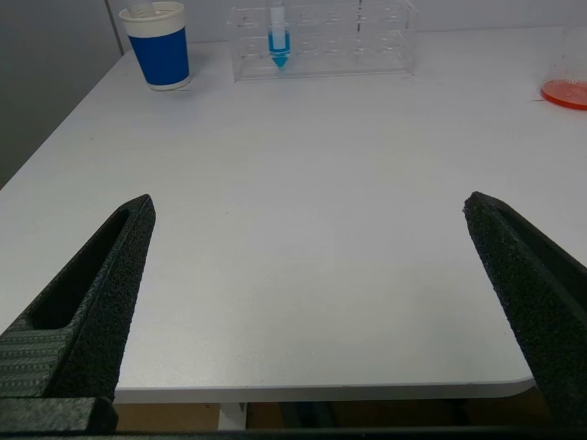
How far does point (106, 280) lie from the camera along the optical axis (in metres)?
0.09

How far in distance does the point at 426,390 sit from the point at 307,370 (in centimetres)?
6.6

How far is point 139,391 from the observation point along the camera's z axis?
219 mm

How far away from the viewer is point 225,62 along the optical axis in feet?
1.92

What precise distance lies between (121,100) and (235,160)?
0.22 meters

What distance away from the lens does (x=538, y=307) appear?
88 millimetres

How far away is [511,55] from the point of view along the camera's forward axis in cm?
56.1

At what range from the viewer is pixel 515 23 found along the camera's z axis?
25.44 inches

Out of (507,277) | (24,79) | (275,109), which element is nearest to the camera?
(507,277)

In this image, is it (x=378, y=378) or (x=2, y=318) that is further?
(x=2, y=318)

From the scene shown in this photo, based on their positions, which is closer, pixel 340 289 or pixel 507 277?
pixel 507 277

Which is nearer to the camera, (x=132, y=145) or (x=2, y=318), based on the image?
(x=2, y=318)

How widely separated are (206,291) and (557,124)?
15.36 inches

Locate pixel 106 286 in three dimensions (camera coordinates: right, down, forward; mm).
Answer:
(-41, 15, 86)

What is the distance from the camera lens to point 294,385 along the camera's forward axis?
0.22 metres

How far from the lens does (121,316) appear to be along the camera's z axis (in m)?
0.09

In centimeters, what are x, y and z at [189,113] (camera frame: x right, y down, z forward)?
(-12.2, -12.5, 46.2)

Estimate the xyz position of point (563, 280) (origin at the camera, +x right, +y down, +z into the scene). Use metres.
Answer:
(0.061, 0.014, 0.089)

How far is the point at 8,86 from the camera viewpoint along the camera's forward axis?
31.52 inches

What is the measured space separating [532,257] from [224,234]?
9.42 inches

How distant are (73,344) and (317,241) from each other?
233 millimetres

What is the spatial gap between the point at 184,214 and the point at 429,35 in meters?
0.53

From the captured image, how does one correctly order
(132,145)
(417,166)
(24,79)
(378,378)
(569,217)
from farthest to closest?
(24,79) > (132,145) > (417,166) > (569,217) > (378,378)
